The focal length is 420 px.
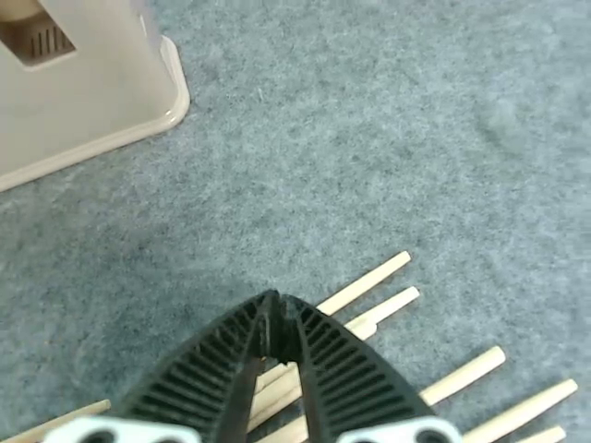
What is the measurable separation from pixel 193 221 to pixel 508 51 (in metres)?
0.178

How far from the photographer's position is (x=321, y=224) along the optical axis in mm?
183

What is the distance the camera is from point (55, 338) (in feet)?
0.577

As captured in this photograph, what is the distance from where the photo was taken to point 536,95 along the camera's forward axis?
19.8cm

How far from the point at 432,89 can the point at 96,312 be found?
0.613 ft

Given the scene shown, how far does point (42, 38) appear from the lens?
160 mm

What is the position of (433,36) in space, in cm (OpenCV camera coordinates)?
(6.7, -9.9, 22.2)

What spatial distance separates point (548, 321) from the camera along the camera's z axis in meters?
0.155

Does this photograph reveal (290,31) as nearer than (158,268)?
No

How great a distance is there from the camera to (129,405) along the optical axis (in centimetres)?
7.7

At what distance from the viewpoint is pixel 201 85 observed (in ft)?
0.747

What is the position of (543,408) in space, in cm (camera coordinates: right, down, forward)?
(8.0, 6.3, 14.1)

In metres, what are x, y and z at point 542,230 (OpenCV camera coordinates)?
(0.096, 0.003, 0.170)

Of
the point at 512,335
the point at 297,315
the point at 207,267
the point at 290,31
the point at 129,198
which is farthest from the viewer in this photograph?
the point at 290,31

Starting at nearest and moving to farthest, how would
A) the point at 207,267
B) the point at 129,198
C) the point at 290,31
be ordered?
1. the point at 207,267
2. the point at 129,198
3. the point at 290,31

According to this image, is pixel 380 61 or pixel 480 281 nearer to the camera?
pixel 480 281

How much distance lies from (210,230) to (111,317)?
5.5cm

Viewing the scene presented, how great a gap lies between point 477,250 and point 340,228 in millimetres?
57

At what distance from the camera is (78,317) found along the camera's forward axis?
0.586 ft

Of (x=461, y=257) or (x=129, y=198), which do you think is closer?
(x=461, y=257)

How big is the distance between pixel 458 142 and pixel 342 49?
8.3cm

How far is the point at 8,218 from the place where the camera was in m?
0.206

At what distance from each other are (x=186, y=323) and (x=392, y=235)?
9.3cm
